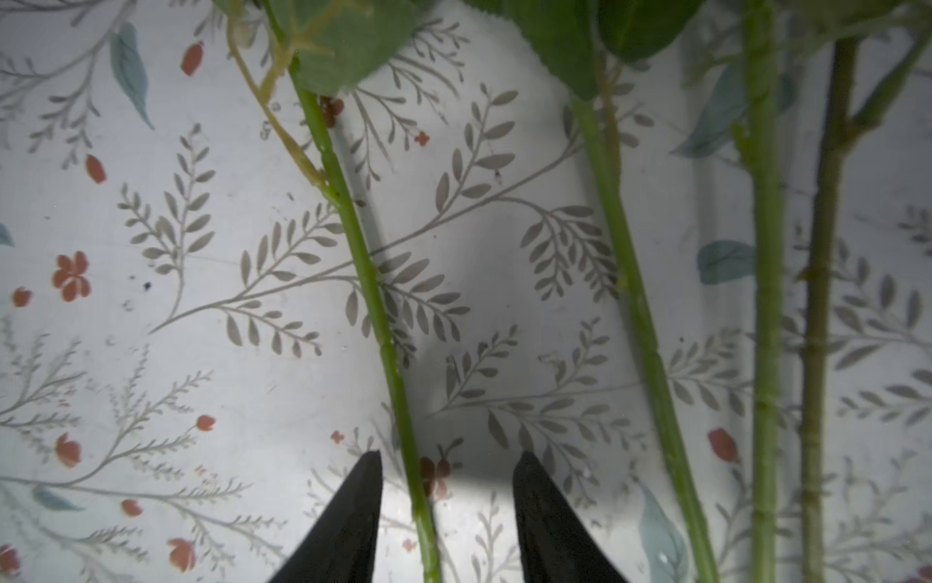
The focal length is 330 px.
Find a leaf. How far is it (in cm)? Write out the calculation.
Location: (726, 258)
Endpoints: (722, 240), (730, 281)
Apparent size = sqrt((730 - 722)**2 + (281 - 240)**2) = 42 px
Physical size ~ 1.1 cm
Distance from the camera = focal length * physical size / apparent size = 330 * 1.1 / 42 = 8.6 cm
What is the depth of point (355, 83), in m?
0.098
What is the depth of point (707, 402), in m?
0.092
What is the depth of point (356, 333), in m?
0.104
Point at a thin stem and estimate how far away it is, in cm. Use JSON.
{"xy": [607, 179], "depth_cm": 9.1}
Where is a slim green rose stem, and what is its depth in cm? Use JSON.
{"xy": [331, 183], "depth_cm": 10.1}
